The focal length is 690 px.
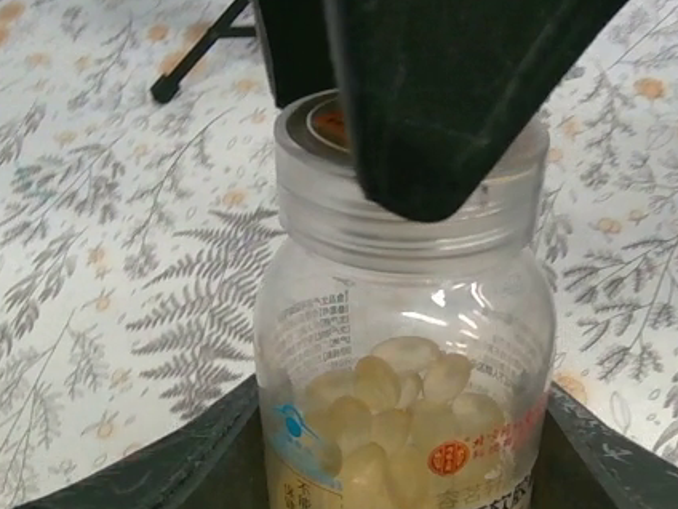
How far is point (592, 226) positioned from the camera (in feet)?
1.343

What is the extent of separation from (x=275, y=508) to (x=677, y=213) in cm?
36.2

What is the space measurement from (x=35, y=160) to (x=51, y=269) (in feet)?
0.374

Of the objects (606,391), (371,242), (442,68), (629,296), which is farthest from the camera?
(629,296)

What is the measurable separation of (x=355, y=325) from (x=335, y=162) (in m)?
0.022

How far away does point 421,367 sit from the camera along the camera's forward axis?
9.4 cm

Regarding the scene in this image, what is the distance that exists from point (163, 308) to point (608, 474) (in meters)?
0.378

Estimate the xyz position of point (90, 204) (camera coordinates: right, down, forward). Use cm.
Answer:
(-17.2, -3.4, 50.4)

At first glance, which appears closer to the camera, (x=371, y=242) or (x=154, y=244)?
(x=371, y=242)

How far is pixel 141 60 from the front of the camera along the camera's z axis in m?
0.599

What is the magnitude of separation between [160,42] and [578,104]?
35.0 cm

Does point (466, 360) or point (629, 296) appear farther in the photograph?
point (629, 296)

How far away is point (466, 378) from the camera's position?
0.095 metres

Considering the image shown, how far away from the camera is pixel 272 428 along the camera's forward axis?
112mm

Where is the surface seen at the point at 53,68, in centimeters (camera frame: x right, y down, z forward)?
(-23.7, -15.5, 61.5)

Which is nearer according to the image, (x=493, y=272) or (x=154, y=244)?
(x=493, y=272)

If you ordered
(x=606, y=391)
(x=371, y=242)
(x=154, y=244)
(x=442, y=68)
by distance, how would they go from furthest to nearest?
(x=154, y=244) > (x=606, y=391) > (x=371, y=242) > (x=442, y=68)

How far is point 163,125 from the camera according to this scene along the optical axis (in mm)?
541

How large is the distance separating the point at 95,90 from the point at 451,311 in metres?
0.552

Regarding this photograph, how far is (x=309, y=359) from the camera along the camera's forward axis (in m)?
0.099

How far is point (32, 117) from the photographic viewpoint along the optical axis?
1.899 ft

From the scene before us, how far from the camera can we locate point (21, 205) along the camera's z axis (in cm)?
51.8

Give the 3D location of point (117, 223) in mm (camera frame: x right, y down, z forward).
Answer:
(-149, -20, 487)
